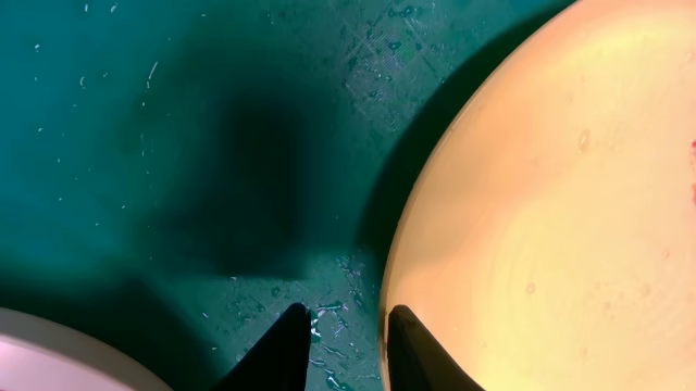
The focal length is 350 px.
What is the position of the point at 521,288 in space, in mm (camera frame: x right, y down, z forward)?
(57, 31, 117)

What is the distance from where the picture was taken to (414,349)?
0.069 meters

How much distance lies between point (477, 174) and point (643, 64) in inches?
2.34

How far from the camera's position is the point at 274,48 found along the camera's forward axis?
0.092 meters

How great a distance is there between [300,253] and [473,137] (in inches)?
2.42

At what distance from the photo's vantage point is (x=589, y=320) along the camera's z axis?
12.5 centimetres

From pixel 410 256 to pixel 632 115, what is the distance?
0.267 feet

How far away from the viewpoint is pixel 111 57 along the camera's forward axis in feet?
0.288

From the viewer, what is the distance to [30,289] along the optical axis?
0.324 ft

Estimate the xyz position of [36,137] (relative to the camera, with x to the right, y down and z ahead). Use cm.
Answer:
(-8.1, -1.5, 9.0)

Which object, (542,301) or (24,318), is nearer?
(24,318)

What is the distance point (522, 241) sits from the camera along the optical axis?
113 millimetres

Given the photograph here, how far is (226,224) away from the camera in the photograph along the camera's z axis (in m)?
0.102

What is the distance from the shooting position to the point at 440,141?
0.335ft

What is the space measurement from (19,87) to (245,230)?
0.066 meters

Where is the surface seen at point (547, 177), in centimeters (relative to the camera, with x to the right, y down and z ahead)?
(6.1, -0.6, 10.9)

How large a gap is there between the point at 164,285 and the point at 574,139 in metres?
0.131

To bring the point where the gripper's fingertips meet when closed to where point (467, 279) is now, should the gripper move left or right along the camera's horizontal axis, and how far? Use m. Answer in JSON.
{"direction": "right", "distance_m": 0.038}

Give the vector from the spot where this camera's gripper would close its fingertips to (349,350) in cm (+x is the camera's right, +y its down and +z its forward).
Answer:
(0.1, 1.8, 2.2)

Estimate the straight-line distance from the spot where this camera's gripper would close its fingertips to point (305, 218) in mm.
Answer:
31

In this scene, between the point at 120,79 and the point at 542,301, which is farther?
the point at 542,301

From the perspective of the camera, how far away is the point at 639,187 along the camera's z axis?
0.114m

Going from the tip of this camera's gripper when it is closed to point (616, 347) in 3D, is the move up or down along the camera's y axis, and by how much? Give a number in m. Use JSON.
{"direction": "down", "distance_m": 0.022}

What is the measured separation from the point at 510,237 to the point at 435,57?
0.197 ft
